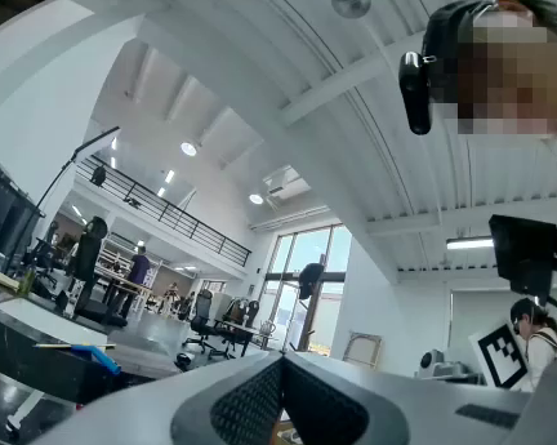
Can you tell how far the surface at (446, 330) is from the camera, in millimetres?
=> 2460 mm from the camera.
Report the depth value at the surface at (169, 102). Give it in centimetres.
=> 566.1 cm.
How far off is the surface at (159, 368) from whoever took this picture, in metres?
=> It's 0.535 m away.
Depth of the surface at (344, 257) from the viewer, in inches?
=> Its depth is about 202.0 in.
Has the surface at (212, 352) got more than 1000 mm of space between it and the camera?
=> yes
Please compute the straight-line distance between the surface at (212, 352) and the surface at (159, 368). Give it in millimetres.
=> About 2877 mm, straight-line.
